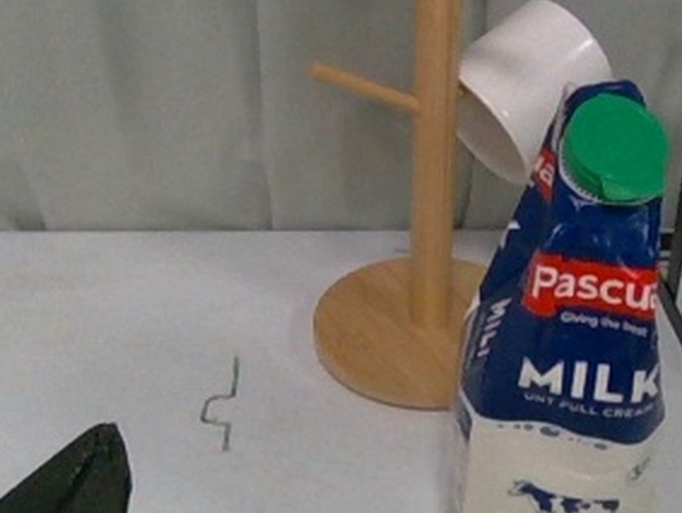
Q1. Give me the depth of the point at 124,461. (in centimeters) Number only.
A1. 10.4

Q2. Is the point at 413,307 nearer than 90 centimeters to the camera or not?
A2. yes

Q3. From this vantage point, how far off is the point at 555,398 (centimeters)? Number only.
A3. 29.7

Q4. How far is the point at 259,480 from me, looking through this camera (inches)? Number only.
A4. 17.8

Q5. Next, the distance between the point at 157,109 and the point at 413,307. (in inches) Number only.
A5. 7.5

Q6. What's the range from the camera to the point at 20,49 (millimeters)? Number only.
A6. 536

